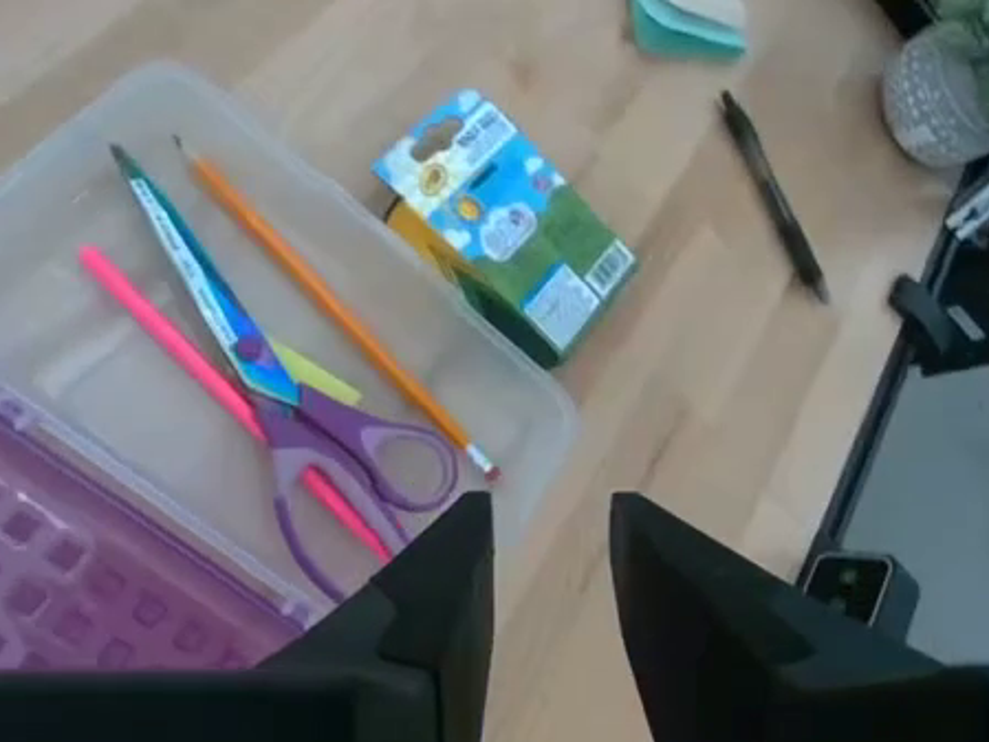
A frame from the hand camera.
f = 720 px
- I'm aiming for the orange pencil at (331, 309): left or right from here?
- Left.
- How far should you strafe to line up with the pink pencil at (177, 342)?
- Left 12.7 centimeters.
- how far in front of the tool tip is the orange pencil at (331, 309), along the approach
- ~19.2 centimeters.
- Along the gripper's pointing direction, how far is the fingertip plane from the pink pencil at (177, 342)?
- ~15.9 centimeters.
